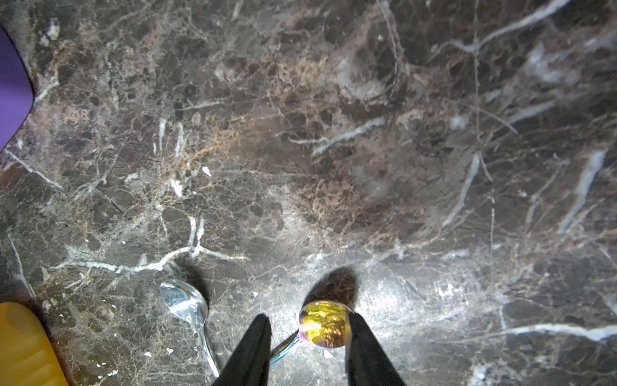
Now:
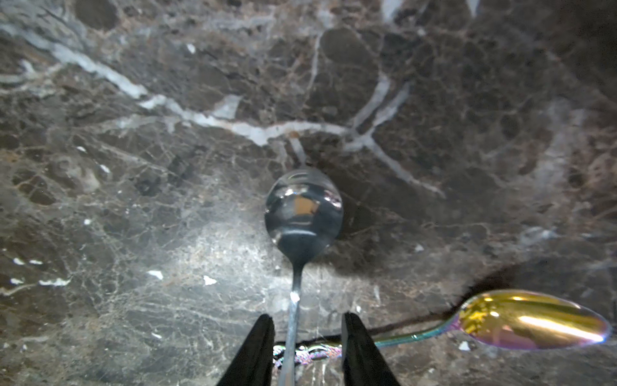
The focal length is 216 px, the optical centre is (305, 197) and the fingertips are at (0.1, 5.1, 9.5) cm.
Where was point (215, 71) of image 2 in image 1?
[134, 247]
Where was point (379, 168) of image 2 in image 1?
[211, 258]
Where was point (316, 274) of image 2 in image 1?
[214, 329]
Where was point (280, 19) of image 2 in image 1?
[145, 216]
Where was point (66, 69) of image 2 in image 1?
[91, 270]
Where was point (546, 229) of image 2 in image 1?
[317, 253]
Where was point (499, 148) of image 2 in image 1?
[259, 223]
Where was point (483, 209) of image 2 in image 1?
[274, 257]
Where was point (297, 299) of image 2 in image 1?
[212, 349]
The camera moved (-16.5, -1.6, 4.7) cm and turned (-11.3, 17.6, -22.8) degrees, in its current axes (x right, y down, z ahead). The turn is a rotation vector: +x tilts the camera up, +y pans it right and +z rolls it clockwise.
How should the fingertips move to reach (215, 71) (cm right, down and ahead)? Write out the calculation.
Same point in image 1: (134, 247)
Lens distortion: small
With the camera's turn undone = (134, 247) rotated by (11.3, -17.6, 22.8) degrees = (-15, 100)
Disparity in x = -15 - 215 = -230 px
Pixels from centre = -15 - 305 = -320 px
Depth = (focal length × move right - pixels from centre × move ahead) / disparity = (216 × (-16.5) - (-320) × 4.7) / (-230) = (-3564 - (-1504)) / (-230) = -2060 / (-230) = 9.0 cm
Right of the camera ≈ -3.7 cm
Down from the camera ≈ -4.9 cm
From the fingertips = (right, down, depth) - fingertips = (-3.7, -4.9, 9.0) - (0.1, 5.1, 9.5) = (-3.8, -10.0, -0.5) cm
Would closing now pinch that exact spot? no
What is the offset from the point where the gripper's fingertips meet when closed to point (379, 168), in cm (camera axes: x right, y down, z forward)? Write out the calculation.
Same point in image 1: (211, 258)
Lens distortion: small
With the camera's turn undone = (211, 258) rotated by (11.3, -17.6, 22.8) degrees = (109, 159)
Disparity in x = 109 - 379 = -270 px
Pixels from centre = 109 - 305 = -196 px
Depth = (focal length × move right - pixels from centre × move ahead) / disparity = (216 × (-16.5) - (-196) × 4.7) / (-270) = (-3564 - (-921.2)) / (-270) = -2642.8 / (-270) = 9.8 cm
Right of the camera = (x - centre x) × depth / focal length = (379 - 305) × 9.8 / 216 = 3.4 cm
Down from the camera = (y - centre y) × depth / focal length = (168 - 197) × 9.8 / 216 = -1.3 cm
From the fingertips = (right, down, depth) - fingertips = (3.4, -1.3, 9.8) - (0.1, 5.1, 9.5) = (3.3, -6.4, 0.3) cm
Would closing now pinch that exact spot? no
